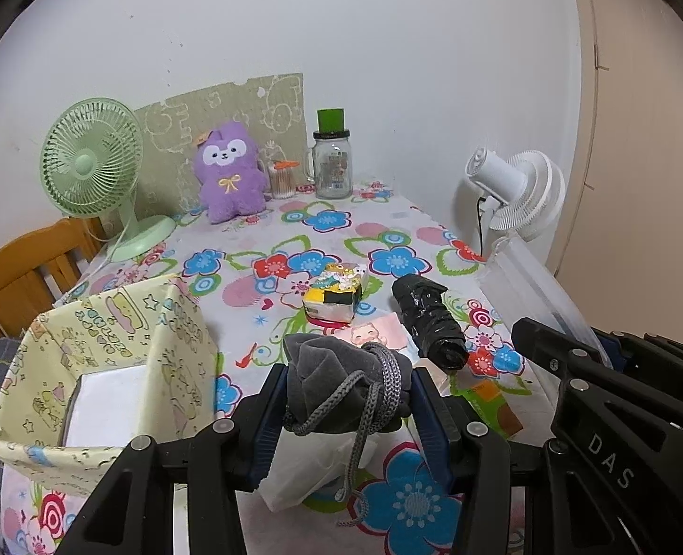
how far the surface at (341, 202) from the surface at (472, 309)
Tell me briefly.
That's roughly 36 centimetres.
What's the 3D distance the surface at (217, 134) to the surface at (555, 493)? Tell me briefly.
It's about 69 centimetres.
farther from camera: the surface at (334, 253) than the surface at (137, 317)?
yes
